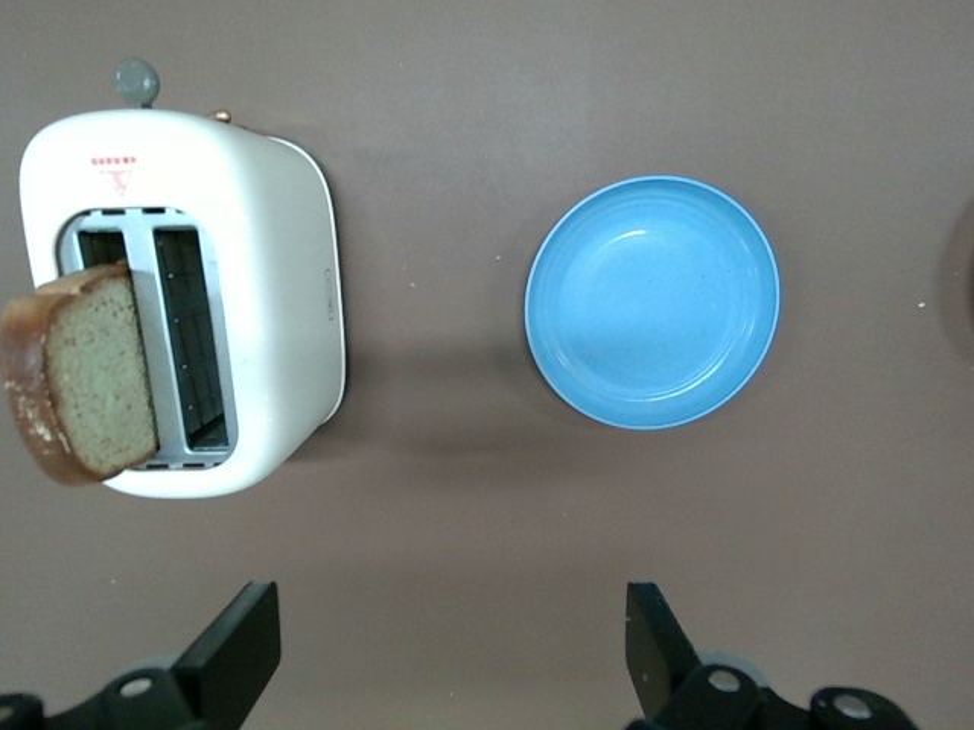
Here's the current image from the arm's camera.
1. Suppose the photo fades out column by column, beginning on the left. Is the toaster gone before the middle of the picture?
yes
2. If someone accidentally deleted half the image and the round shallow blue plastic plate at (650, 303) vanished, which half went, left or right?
right
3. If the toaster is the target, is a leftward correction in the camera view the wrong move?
no
